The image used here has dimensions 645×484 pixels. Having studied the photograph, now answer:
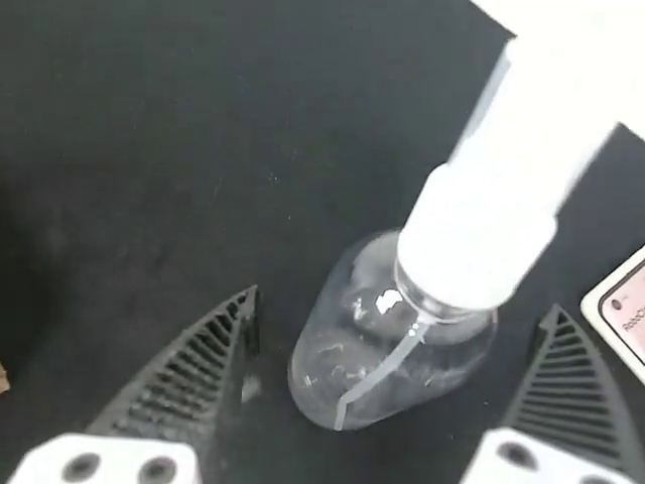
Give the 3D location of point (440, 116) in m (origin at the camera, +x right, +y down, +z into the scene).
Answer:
(0.071, -0.069, 0.262)

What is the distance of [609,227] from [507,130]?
0.221m

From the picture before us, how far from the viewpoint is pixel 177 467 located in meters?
0.073

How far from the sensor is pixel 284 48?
0.269 meters

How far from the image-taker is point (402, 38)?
0.947ft

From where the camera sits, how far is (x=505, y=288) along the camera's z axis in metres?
0.078

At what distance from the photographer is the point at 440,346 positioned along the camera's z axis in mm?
97

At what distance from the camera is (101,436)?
8.0cm

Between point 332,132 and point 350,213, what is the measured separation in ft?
0.167

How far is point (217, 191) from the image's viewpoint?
0.216 metres

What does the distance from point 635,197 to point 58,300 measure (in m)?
0.295

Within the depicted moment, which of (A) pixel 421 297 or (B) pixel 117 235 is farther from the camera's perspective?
(B) pixel 117 235

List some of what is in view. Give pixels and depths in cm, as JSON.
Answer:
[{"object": "capped bottle", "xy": [388, 353], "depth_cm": 10.2}, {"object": "fat white sprayer", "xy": [503, 217], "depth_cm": 7.0}]

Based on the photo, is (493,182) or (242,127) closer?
(493,182)

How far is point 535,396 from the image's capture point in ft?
0.291

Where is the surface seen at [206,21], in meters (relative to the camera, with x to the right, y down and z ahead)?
(-0.064, -0.126, 0.269)

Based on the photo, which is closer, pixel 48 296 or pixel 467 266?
pixel 467 266

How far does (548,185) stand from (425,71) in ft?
0.767
